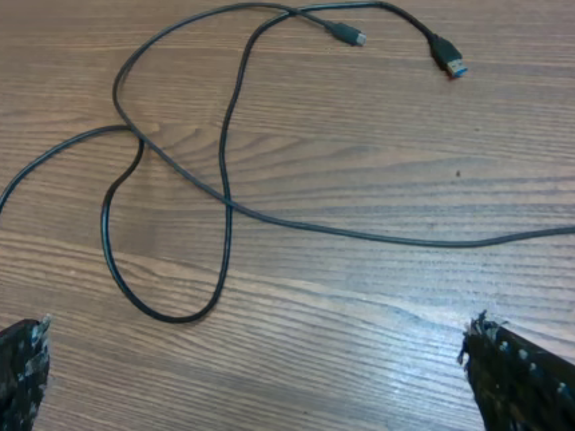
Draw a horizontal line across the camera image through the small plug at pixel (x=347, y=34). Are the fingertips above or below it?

The fingertips appear below the small plug at pixel (x=347, y=34) in the camera image.

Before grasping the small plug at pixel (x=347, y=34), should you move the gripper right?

Yes

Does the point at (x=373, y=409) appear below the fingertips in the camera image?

Yes.

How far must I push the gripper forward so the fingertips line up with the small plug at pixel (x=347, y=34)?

That'd be 35.2 cm.

